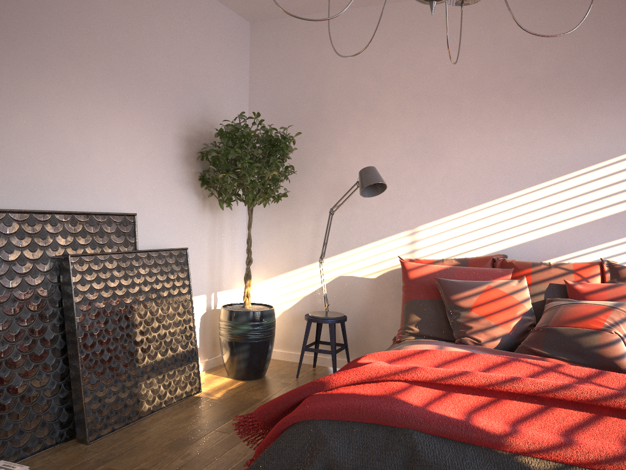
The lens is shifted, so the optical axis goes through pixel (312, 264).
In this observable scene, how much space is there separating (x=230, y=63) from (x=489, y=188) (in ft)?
7.55

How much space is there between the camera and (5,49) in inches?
104

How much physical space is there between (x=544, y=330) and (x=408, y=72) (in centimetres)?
225

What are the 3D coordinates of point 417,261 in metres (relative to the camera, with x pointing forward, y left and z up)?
(3.98, -0.77, 0.02)

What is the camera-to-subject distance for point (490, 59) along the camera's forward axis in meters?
3.91

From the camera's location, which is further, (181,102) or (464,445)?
(181,102)

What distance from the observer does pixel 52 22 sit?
288 centimetres

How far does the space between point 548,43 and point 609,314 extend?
6.56 ft

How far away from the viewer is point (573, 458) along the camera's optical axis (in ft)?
5.92

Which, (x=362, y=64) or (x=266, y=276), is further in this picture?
(x=266, y=276)

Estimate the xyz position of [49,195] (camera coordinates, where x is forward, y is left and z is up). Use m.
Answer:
(2.93, 1.42, 0.37)

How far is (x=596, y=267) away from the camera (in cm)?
352

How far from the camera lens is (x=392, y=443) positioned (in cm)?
200

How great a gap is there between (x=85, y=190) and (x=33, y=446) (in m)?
1.42

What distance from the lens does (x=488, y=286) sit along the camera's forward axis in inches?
133

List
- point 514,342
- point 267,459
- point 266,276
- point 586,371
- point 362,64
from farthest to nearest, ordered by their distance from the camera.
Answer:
1. point 266,276
2. point 362,64
3. point 514,342
4. point 586,371
5. point 267,459

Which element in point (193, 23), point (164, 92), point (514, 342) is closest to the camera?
point (514, 342)

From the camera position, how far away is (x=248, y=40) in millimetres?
4670

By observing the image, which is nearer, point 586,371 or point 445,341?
point 586,371

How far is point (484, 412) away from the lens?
2.07 metres

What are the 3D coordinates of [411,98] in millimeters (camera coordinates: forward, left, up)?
(4154, -758, 1272)

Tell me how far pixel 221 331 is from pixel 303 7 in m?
2.64

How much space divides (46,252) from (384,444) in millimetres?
1984
